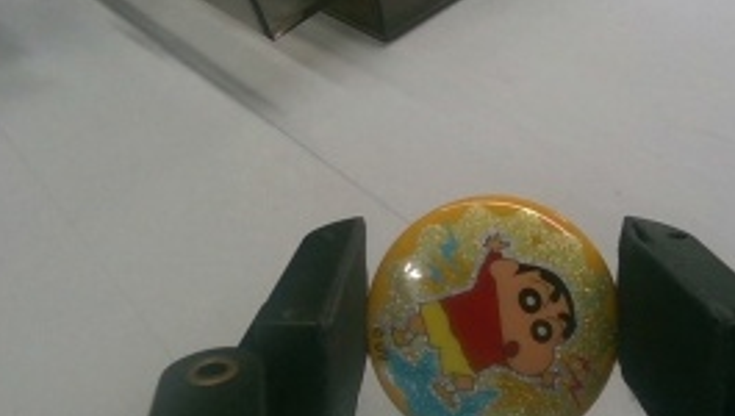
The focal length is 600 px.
Operator: Estimate depth: the round yellow glitter badge @ (492, 320). I need it in centimeters. Reply in plain English.
Robot: The round yellow glitter badge @ (492, 320) has a depth from the camera of 8.5 cm.
Operator: Is the surface at (264, 234) or the surface at (603, 370) the nearer one? Reply in plain English.
Robot: Of the two, the surface at (264, 234) and the surface at (603, 370), the one nearest the camera is the surface at (603, 370).
Operator: Along the viewing direction, how far away is the surface at (167, 295)? I need it in centimeters. Reply in plain English.
Robot: Measured from the camera, the surface at (167, 295) is 22.7 cm away.
Operator: Which one is closer to the lens, the surface at (189, 81) or the surface at (115, 226), in this image? Reply in plain English.
Robot: Comparing how far the surface at (189, 81) and the surface at (115, 226) are from the camera, the nearer is the surface at (115, 226).
Operator: From the camera, how far is the surface at (533, 250)? I need it in centimeters. Reply in plain English.
Robot: The estimated depth of the surface at (533, 250) from the camera is 8.6 cm.
Operator: Report the point-to-point distance between the round yellow glitter badge @ (492, 320) and the surface at (334, 209). I need it in centimeters. Reply in plain English.
Robot: Measured point to point, the round yellow glitter badge @ (492, 320) and the surface at (334, 209) are 15.5 cm apart.
